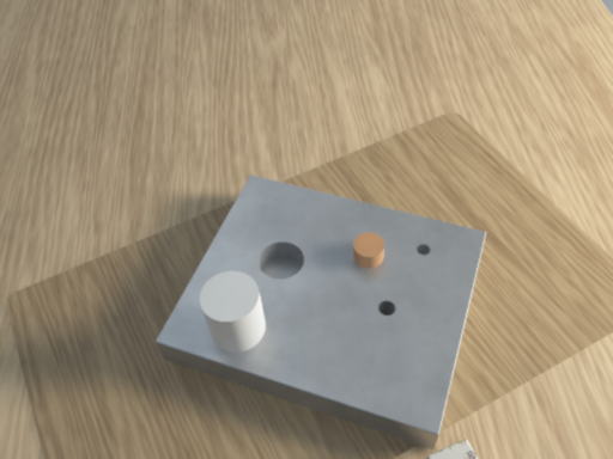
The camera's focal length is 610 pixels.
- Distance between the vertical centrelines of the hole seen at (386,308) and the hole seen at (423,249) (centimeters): 5.9
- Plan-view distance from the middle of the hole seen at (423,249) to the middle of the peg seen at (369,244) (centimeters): 4.2
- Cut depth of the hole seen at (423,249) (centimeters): 0.8
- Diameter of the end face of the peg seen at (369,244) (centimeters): 2.3
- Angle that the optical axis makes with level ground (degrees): 52
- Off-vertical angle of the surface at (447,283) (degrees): 90
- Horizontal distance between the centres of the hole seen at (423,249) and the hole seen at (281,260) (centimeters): 10.8
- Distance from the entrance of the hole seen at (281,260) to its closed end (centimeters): 1.8
